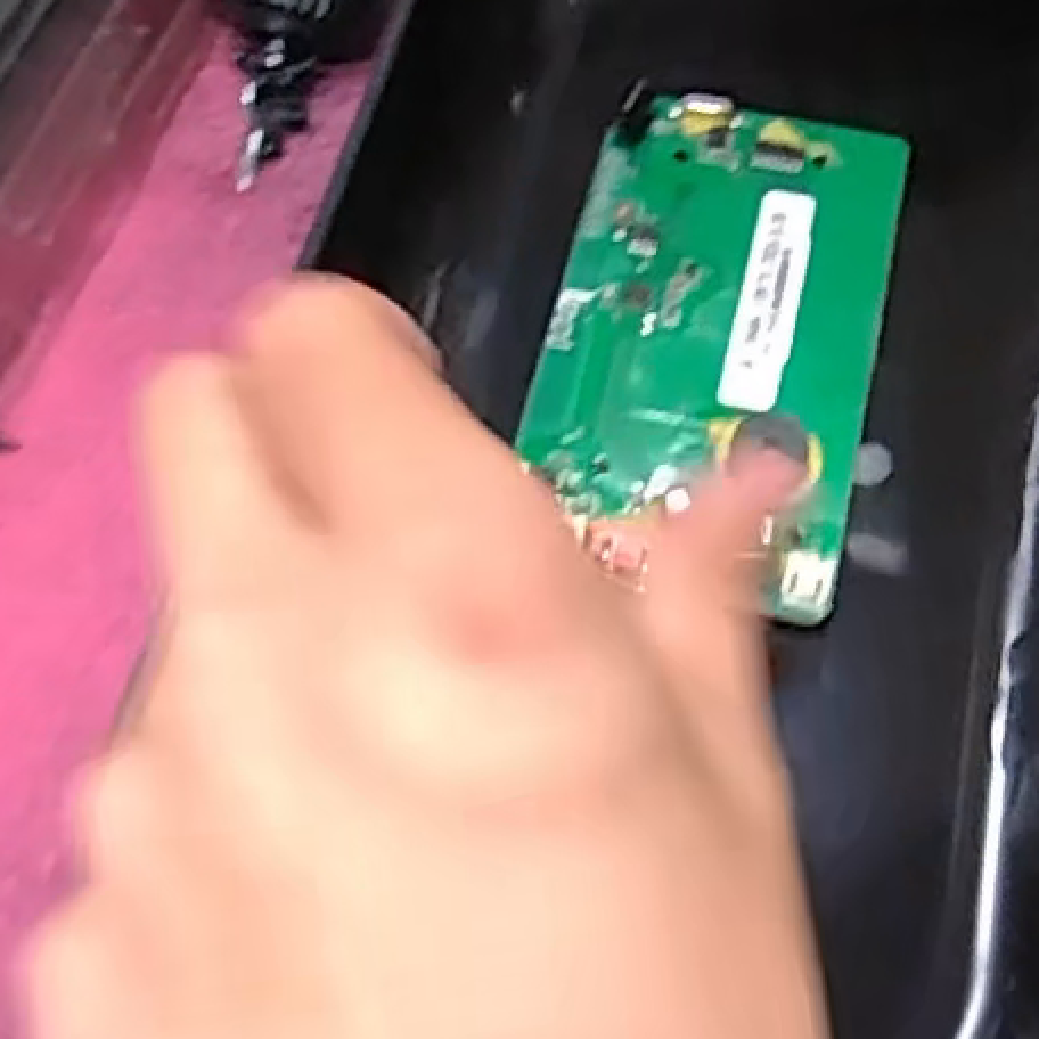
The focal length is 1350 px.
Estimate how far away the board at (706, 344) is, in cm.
25.3
